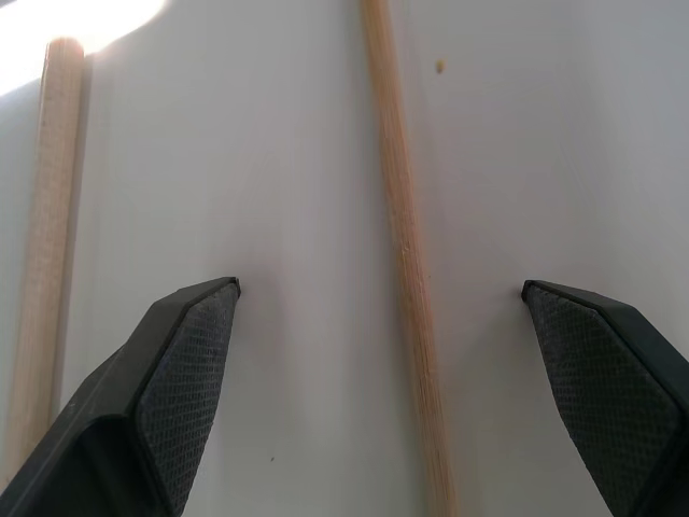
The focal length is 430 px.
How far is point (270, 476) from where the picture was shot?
95 mm

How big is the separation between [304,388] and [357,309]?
2.2cm

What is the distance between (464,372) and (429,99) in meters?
0.07

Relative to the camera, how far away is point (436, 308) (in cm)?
9.7

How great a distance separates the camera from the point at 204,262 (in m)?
0.11

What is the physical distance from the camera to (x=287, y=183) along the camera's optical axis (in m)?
0.11

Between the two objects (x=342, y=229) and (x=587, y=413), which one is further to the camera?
(x=342, y=229)

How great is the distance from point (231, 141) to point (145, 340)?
6.6 cm

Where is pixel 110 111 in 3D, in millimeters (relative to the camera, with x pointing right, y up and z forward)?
(-69, 45, 126)

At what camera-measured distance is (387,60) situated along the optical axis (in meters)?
0.11

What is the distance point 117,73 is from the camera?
0.13 meters

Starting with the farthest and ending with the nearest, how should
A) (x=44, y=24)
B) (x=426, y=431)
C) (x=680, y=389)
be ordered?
(x=44, y=24) > (x=426, y=431) > (x=680, y=389)

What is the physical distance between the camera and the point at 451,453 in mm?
90

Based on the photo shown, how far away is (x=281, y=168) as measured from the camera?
111 mm

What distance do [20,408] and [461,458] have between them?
0.11 meters

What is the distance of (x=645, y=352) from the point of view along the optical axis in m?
0.06

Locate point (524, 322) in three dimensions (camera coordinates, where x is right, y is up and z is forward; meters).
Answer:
(0.041, -0.014, 0.096)

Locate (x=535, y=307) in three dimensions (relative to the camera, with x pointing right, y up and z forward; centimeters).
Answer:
(4.1, -1.0, 8.9)

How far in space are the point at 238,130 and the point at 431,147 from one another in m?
0.05

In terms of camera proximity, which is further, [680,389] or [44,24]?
[44,24]

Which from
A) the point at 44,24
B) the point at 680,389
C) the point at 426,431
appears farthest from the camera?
the point at 44,24
